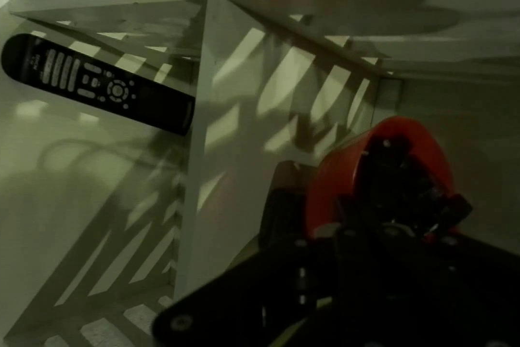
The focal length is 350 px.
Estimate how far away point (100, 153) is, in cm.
46.1
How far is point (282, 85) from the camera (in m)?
0.237
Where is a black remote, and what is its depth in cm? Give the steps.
Position in the image: (97, 86)
Endpoints: (90, 105), (104, 62)
Span in pixels = √((104 - 90)² + (105 - 62)²) = 45 px
Physical span ≈ 5.3 cm
Distance from the camera = focal length × physical span / span in pixels = 350 × 5.3 / 45 = 41.2 cm
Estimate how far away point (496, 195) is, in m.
0.316
